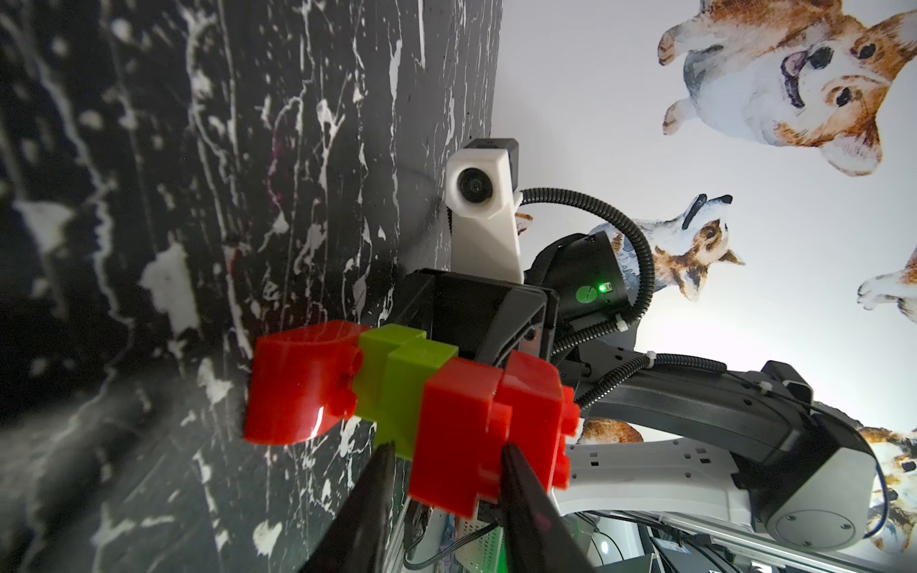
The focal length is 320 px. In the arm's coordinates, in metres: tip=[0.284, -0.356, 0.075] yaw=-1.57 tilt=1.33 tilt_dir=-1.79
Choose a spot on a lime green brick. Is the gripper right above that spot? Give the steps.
Lime green brick: at (380, 341)
Where the gripper would land: (311, 423)
Error right in the picture ≈ 0.029 m
Error up in the picture ≈ 0.009 m
Picture right, in the arm's axes = (cos(yaw), sin(yaw)) = (cos(-1.57), sin(-1.57)) = (0.001, -1.000)
Picture up, in the arm's axes = (-sin(yaw), cos(yaw)) = (1.000, 0.001)
Move = error right × picture right + error up × picture up = 0.029 × (0.001, -1.000) + 0.009 × (1.000, 0.001) = (0.009, -0.029) m
New position = tip + move = (0.284, -0.356) + (0.009, -0.029) = (0.293, -0.385) m
Distance to move = √(0.009² + (-0.029)²) = 0.030 m
Lined up (within 0.02 m)? 0.030 ≥ 0.02, so no
